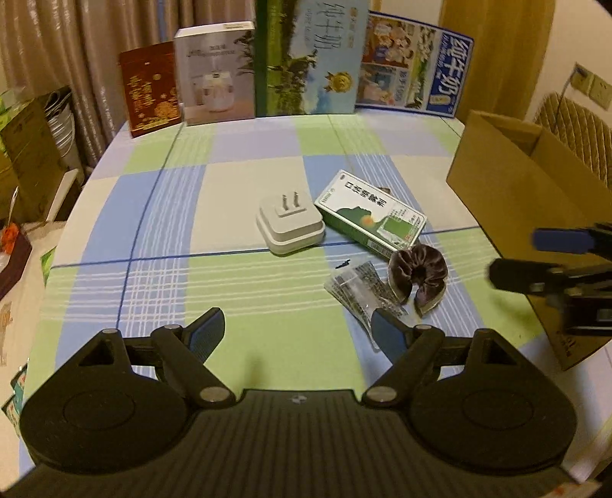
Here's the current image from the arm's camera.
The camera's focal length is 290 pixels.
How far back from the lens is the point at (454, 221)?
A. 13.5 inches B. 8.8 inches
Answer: A
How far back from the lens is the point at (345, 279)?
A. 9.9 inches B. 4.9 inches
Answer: A
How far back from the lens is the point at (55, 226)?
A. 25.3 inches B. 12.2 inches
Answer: A
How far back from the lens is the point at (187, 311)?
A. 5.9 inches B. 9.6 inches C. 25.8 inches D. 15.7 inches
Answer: B
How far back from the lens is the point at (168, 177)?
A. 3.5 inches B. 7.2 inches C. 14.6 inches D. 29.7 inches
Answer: C
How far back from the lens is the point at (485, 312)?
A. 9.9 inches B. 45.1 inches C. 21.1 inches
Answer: A
